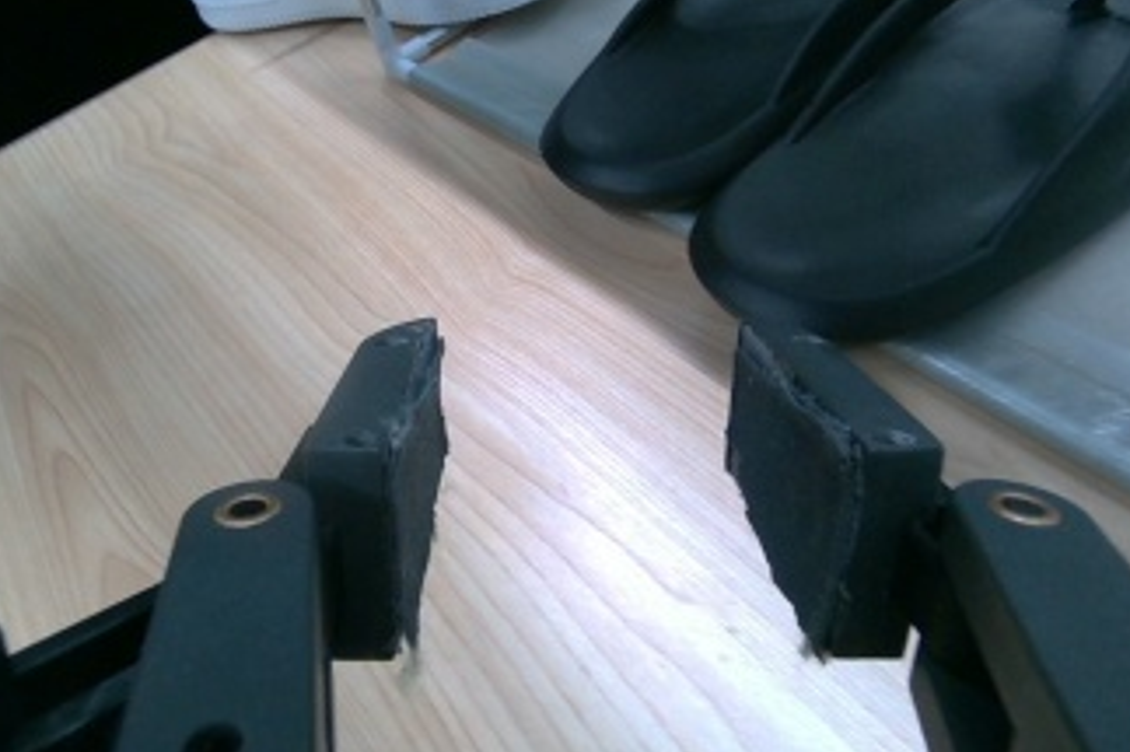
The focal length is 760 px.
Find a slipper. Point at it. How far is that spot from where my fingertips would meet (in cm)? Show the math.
Where the fingertips would meet: pixel (586, 383), depth ≈ 11.2 cm
Slipper: pixel (1061, 64), depth ≈ 28.7 cm
Forward = object depth - fingertip depth = 28.7 - 11.2 = 17.5 cm
Right of the fingertips ≈ 19.5 cm
Down from the fingertips ≈ -11.1 cm
Straight-line distance = sqrt(forward^2 + right^2 + down^2) = sqrt(17.5^2 + 19.5^2 + (-11.1)^2) = 28.5 cm
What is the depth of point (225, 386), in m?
0.300
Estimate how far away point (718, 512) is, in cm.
22.9
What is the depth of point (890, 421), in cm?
7.6
